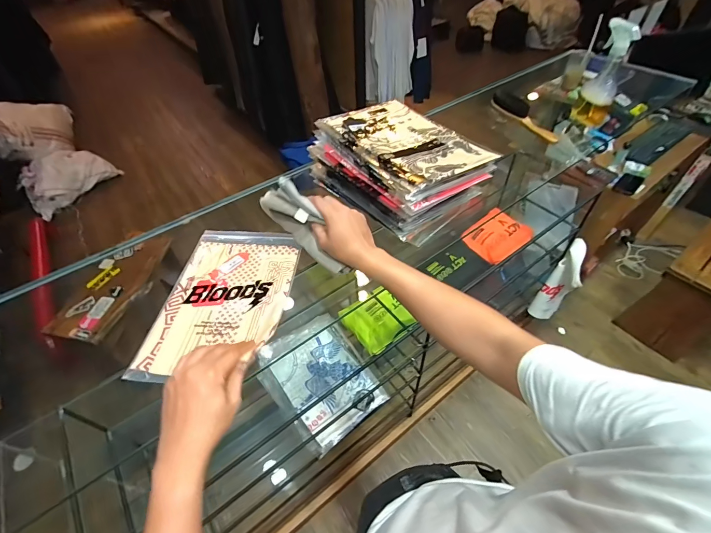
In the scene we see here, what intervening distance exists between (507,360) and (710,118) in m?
1.956

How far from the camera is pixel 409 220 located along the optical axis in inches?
22.17

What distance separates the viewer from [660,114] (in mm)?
1506

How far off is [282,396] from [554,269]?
1.194 meters

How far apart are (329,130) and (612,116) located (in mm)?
1457

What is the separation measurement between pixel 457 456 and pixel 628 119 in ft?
5.381

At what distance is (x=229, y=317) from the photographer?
1.735ft

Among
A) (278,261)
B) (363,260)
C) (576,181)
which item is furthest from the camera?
(576,181)

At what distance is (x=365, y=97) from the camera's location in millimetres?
2672

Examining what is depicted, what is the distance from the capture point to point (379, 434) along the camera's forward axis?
4.589 ft

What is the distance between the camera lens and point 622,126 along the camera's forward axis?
1.490m

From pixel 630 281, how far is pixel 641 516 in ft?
6.833

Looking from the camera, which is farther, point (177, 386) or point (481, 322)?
point (481, 322)

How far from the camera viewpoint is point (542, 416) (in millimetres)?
339

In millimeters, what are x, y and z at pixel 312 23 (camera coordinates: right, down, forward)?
(-262, -1506, 2102)

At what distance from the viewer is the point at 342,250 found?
549mm

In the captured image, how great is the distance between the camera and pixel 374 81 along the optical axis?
8.478 ft

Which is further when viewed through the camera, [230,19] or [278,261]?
[230,19]

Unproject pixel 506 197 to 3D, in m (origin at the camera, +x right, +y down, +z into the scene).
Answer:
(0.661, -0.301, 1.487)

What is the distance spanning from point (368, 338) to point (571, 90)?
3.823 ft

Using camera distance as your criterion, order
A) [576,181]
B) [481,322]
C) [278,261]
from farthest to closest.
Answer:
[576,181]
[278,261]
[481,322]

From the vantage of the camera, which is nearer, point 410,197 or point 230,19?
point 410,197

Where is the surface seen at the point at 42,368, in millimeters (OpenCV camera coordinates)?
(-1529, 498, 1664)
